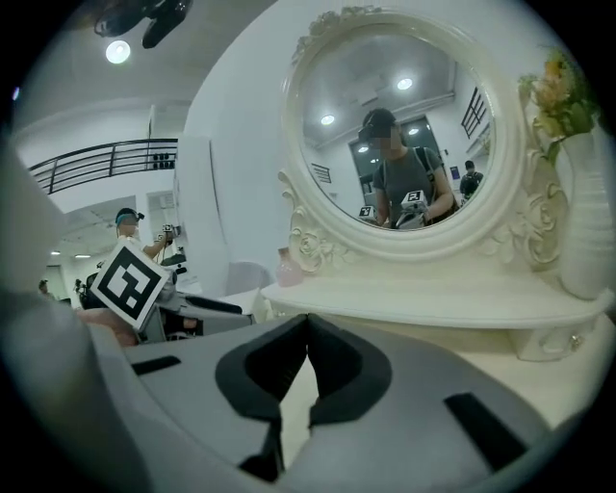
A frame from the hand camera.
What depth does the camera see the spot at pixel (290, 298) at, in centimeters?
About 31.1 centimeters.
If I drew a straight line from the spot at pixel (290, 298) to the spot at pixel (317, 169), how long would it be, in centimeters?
About 32.8 centimeters.
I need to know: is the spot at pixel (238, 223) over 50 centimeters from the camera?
Yes.
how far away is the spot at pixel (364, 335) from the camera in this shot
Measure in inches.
About 2.8 inches.
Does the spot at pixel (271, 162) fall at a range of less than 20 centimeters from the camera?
No.
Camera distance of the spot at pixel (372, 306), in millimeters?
About 210 millimeters.
